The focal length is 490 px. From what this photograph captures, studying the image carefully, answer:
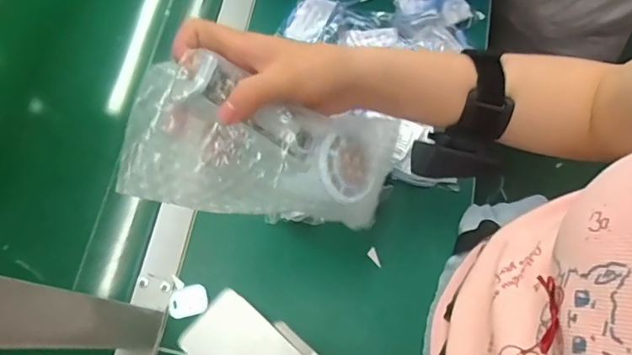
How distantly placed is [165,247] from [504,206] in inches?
14.06

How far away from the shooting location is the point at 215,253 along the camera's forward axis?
1.729 feet

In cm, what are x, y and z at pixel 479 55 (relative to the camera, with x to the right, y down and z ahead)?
(11.5, -8.6, 34.1)

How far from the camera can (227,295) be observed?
455mm

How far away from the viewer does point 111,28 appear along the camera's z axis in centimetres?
90.1

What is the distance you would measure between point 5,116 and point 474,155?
3.003ft

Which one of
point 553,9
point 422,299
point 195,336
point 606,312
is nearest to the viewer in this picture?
point 606,312

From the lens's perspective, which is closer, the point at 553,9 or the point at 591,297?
the point at 591,297

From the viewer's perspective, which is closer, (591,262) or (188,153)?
(591,262)

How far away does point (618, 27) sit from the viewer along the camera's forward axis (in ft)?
3.428

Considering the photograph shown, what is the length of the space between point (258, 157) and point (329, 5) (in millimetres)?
353

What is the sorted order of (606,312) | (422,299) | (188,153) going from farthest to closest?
(422,299) > (188,153) > (606,312)

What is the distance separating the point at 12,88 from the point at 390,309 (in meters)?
0.836

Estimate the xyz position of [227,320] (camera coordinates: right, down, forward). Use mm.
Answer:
(-82, 131, 448)

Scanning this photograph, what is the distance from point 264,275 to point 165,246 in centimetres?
11.3

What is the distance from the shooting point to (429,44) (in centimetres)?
52.9

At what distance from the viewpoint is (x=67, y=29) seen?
2.905 feet

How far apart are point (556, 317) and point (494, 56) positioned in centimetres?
19.2

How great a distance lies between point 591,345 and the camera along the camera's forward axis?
0.646 ft

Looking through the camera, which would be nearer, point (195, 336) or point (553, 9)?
point (195, 336)

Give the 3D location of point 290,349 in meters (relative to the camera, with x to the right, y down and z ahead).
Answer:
(-0.023, 0.156, 0.440)

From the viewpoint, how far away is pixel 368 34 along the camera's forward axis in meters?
0.595

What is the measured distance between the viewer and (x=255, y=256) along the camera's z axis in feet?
1.738
